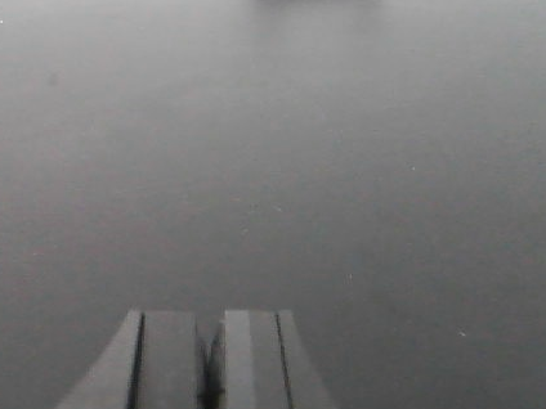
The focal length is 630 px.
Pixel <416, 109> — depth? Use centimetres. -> 46.8cm
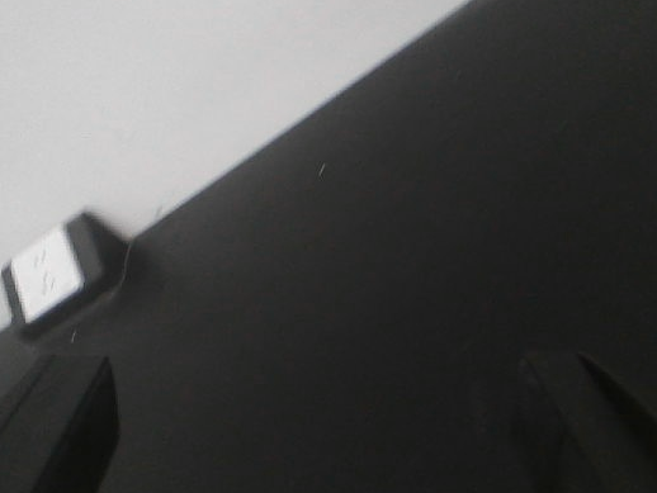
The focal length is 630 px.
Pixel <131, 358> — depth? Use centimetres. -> 59.2cm
